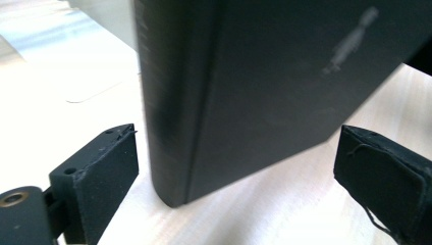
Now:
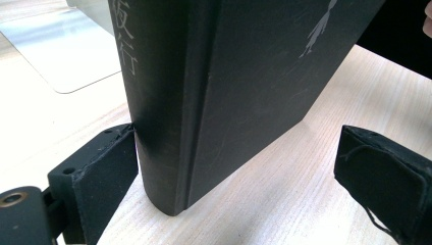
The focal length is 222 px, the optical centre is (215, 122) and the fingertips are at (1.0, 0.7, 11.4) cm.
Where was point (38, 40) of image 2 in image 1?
[41, 44]
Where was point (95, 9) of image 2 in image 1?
[99, 10]
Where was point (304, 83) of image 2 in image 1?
[329, 101]
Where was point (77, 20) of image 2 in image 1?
[81, 23]
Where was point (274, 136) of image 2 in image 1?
[291, 151]
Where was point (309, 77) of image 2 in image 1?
[336, 95]
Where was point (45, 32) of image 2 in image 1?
[48, 35]
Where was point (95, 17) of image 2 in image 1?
[99, 19]
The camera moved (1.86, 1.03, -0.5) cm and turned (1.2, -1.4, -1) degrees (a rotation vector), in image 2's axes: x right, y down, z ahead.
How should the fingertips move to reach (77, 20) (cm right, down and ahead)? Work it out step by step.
In image 1: (81, 23)
Lens distortion: small
Without the rotation = (81, 23) rotated by (-1.2, 1.4, 1) degrees = (91, 28)
Disparity in x = 91 − 77 = 14 px
Pixels from centre = 91 − 215 = -124 px
Depth = (focal length × move right − pixels from centre × move ahead) ÷ disparity = (222 × 1.86 − (-124) × (-0.5)) ÷ 14 = (412.92 − 62) ÷ 14 = 350.92 ÷ 14 = 25.1 cm
Right of the camera ≈ -15.8 cm
Down from the camera ≈ -11.6 cm
From the fingertips = (right, down, depth) − fingertips = (-15.8, -11.6, 25.1) − (1.0, 0.7, 11.4) = (-16.8, -12.3, 13.7) cm
Between the fingers? no
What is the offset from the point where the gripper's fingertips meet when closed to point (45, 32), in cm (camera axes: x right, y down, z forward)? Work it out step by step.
In image 1: (48, 35)
Lens distortion: small
Without the rotation = (48, 35) rotated by (-1.2, 1.4, 1) degrees = (59, 39)
Disparity in x = 59 − 45 = 14 px
Pixels from centre = 59 − 215 = -156 px
Depth = (focal length × move right − pixels from centre × move ahead) ÷ disparity = (222 × 1.86 − (-156) × (-0.5)) ÷ 14 = (412.92 − 78) ÷ 14 = 334.92 ÷ 14 = 23.9 cm
Right of the camera ≈ -18.6 cm
Down from the camera ≈ -9.9 cm
From the fingertips = (right, down, depth) − fingertips = (-18.6, -9.9, 23.9) − (1.0, 0.7, 11.4) = (-19.6, -10.6, 12.5) cm
Between the fingers? no
